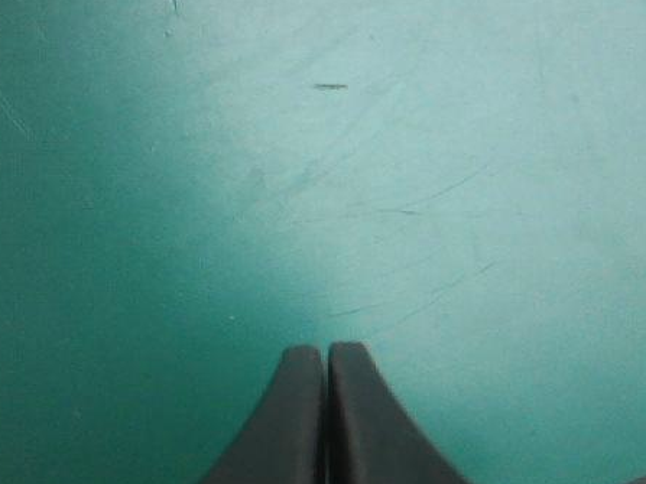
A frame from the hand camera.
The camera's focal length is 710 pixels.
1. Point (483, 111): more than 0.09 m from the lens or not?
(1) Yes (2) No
1
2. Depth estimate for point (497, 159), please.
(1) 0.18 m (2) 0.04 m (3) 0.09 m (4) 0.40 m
1
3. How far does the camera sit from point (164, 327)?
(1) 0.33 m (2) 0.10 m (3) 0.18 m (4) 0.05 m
3
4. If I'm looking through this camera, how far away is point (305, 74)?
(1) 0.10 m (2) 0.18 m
2
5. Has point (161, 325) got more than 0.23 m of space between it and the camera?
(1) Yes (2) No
2
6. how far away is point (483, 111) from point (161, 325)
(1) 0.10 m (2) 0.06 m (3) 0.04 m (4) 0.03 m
1
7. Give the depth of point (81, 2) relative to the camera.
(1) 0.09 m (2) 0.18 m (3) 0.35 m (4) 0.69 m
2
